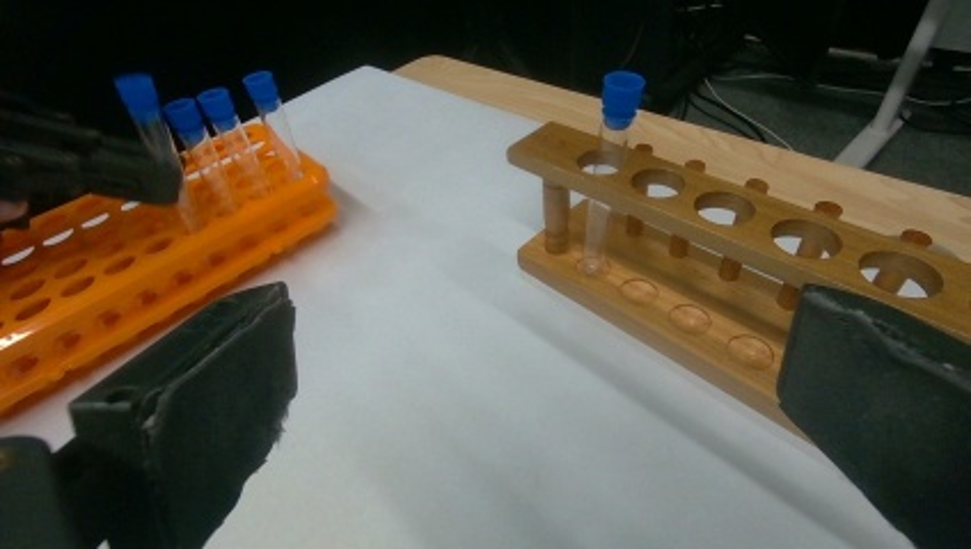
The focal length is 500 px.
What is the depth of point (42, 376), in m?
0.27
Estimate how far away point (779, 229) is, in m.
0.19
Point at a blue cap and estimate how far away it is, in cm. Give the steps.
Pixel: (626, 83)
Edge pixels: (624, 72), (624, 126)
Size in pixels = 126 - 72 = 54 px
Actual size ≈ 2.3 cm
Depth = focal length × actual size / size in pixels = 500 × 2.3 / 54 = 21.3 cm
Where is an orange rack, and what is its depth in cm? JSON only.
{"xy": [108, 271], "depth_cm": 28.9}
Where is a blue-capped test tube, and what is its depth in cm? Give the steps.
Pixel: (214, 99)
Edge pixels: (210, 91), (265, 191)
Size in pixels = √((265 - 210)² + (191 - 91)²) = 114 px
Actual size ≈ 6.5 cm
Depth = focal length × actual size / size in pixels = 500 × 6.5 / 114 = 28.5 cm
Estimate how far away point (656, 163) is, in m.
0.23
